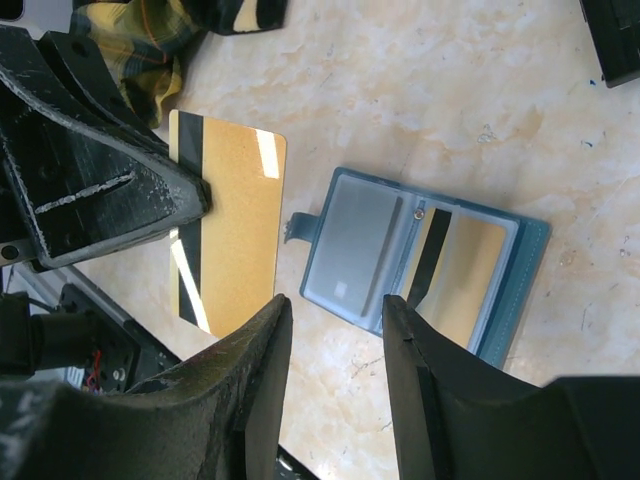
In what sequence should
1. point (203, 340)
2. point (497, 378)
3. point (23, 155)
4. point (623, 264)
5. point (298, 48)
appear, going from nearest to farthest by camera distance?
1. point (497, 378)
2. point (23, 155)
3. point (623, 264)
4. point (298, 48)
5. point (203, 340)

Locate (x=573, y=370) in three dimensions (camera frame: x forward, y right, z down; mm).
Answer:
(219, 135, 69)

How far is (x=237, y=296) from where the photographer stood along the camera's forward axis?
16.2 cm

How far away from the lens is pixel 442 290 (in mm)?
255

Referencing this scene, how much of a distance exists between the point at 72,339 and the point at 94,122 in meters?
0.41

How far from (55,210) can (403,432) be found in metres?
0.16

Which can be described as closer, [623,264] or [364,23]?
[623,264]

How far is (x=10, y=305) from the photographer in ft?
1.49

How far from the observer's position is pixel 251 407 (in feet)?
0.27

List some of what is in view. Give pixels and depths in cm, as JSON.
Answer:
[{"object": "open holder", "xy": [356, 251], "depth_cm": 30.1}]

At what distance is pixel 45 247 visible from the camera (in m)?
0.18

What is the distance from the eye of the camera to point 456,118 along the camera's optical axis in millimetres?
274

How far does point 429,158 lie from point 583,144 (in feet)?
0.30

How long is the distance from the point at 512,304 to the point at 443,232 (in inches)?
2.27

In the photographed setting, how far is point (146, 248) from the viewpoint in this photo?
49.6 cm

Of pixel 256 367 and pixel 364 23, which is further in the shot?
pixel 364 23

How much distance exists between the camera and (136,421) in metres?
0.04

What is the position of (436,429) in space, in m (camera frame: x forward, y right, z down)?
(0.065, 0.018, 0.029)
